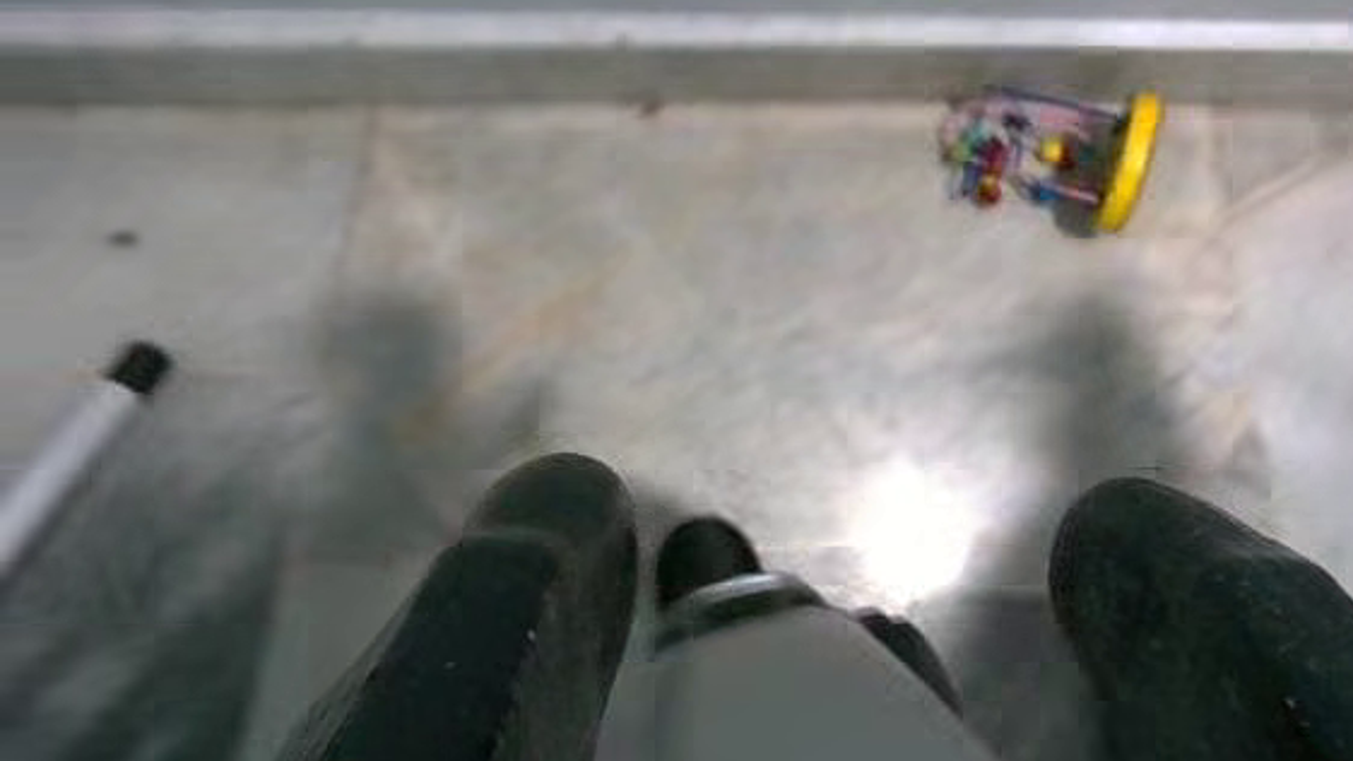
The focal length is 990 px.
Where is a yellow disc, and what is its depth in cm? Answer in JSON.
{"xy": [1132, 164], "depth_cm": 59.1}
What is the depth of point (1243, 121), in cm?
68.8
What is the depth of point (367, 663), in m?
0.064
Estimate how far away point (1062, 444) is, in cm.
66.7
